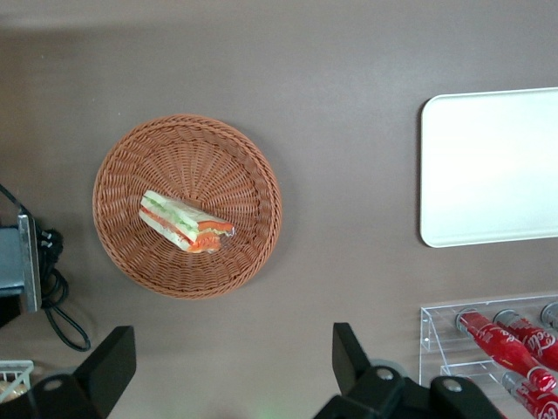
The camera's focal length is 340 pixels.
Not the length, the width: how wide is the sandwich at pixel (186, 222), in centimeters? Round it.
6 centimeters
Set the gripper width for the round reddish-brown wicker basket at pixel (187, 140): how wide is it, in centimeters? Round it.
30 centimeters
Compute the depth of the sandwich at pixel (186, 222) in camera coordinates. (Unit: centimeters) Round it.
50 centimeters
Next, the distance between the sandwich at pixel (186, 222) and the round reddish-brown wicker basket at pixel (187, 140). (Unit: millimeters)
139 millimeters
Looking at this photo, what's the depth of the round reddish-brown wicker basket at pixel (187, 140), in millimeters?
548 millimeters
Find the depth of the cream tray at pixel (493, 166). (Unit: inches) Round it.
24 inches
